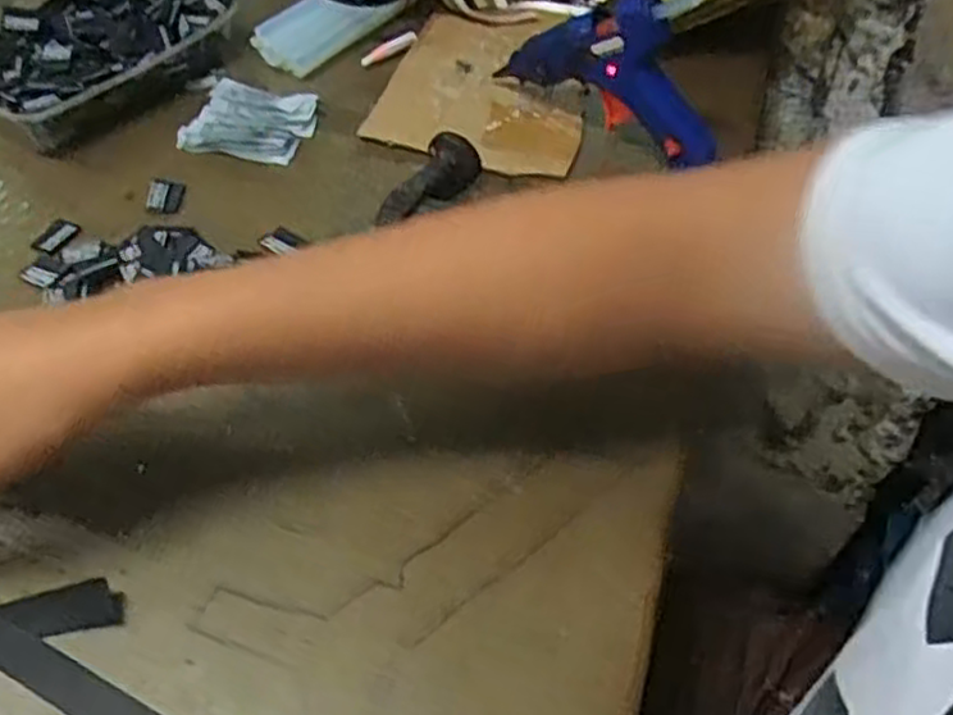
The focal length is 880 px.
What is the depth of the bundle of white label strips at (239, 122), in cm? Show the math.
Opposite edges: (197, 115), (314, 134)
Actual size ~ 7.3 cm
Apparent size = sqrt((314 - 197)**2 + (134 - 115)**2) = 119 px
Depth = focal length * actual size / apparent size = 880 * 7.3 / 119 = 54.0 cm
